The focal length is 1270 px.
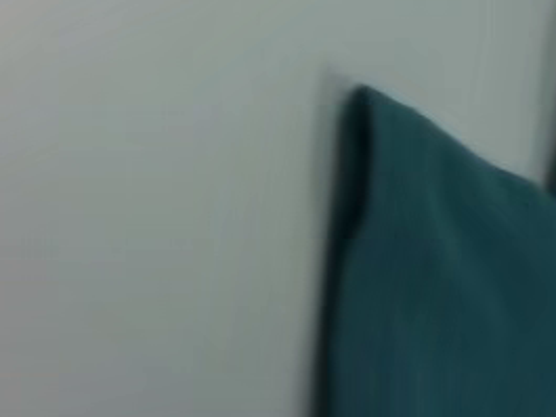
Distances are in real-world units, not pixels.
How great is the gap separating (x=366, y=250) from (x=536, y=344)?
0.186ft

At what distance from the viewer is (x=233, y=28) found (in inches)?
8.25

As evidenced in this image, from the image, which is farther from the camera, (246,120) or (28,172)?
(246,120)

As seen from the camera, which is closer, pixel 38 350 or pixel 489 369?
pixel 38 350

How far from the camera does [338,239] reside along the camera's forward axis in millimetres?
218

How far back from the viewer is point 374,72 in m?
0.242

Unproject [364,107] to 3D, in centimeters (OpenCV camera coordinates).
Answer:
(1.6, -1.8, 23.2)

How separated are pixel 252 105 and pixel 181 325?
0.044m

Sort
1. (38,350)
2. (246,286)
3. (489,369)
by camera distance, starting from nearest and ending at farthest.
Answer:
(38,350), (246,286), (489,369)

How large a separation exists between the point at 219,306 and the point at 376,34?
0.261ft

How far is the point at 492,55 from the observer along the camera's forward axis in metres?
0.283

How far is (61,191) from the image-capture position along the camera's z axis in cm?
17.0

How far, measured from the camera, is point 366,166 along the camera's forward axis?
230 mm

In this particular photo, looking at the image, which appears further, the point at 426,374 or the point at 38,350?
the point at 426,374

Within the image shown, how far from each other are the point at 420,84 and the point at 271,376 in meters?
0.084

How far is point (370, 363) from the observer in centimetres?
21.3

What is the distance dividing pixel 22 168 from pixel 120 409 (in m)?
0.034

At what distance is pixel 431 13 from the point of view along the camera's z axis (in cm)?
26.6

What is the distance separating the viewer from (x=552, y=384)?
25.9cm

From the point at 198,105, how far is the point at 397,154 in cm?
5.0

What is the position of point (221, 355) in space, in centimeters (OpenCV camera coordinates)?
(-0.8, 2.1, 18.6)

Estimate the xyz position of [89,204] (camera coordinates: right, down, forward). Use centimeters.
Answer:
(-2.5, -0.1, 17.3)

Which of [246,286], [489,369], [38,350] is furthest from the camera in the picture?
[489,369]
